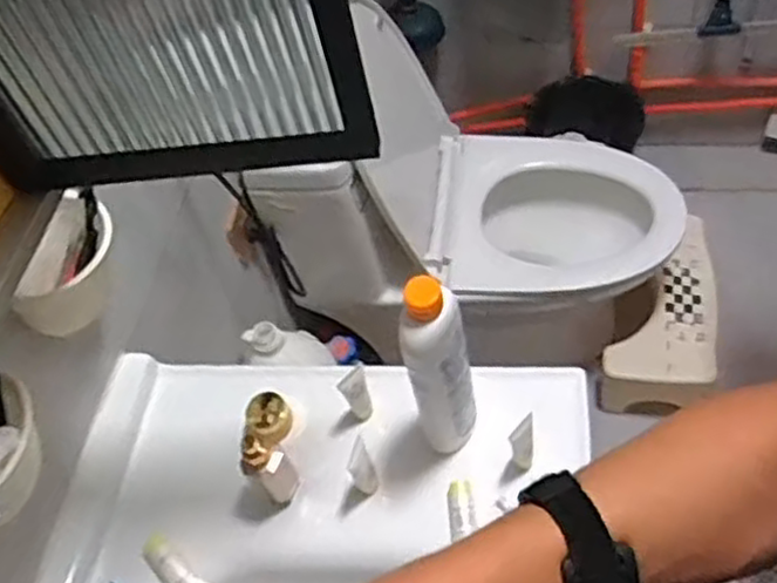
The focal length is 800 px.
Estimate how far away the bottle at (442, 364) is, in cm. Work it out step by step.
Edges: (420, 275), (453, 454)
Physical span ≈ 16.4 cm
Span in pixels = √((453 - 420)² + (454 - 275)²) = 182 px
Distance = focal length · physical span / span in pixels = 800 · 16.4 / 182 = 72.1 cm
